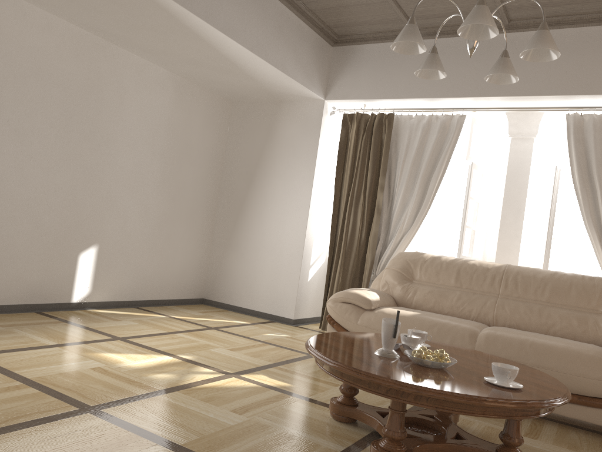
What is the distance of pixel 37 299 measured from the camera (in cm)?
415

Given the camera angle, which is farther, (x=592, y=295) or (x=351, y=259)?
(x=351, y=259)

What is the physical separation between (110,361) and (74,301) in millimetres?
1636

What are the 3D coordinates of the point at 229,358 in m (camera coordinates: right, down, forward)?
(-0.48, 0.89, 3.52)

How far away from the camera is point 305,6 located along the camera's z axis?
4583mm

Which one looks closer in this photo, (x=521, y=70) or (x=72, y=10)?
(x=72, y=10)

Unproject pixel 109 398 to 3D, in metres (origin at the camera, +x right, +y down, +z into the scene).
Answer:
(-0.89, 0.80, 2.43)

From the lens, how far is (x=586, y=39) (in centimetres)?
414

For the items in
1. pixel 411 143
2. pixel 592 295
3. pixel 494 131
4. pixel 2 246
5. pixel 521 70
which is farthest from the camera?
pixel 494 131

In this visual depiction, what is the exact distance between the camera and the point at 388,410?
2568mm

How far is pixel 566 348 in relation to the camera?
299cm

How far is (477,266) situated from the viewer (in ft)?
12.8

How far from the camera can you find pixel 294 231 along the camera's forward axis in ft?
17.5

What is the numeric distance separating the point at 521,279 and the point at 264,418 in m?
2.20

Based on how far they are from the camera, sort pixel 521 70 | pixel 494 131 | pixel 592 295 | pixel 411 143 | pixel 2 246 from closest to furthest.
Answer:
pixel 592 295 < pixel 2 246 < pixel 521 70 < pixel 411 143 < pixel 494 131

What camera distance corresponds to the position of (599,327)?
3311mm

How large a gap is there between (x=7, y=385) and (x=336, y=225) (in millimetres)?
3423

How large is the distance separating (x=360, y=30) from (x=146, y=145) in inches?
90.3

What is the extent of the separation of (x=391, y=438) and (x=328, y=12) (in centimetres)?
378

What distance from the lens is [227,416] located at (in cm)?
241

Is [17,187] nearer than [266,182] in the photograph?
Yes

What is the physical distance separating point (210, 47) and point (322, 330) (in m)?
2.83

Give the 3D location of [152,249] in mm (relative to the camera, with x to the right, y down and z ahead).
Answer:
(-1460, 234, 5127)
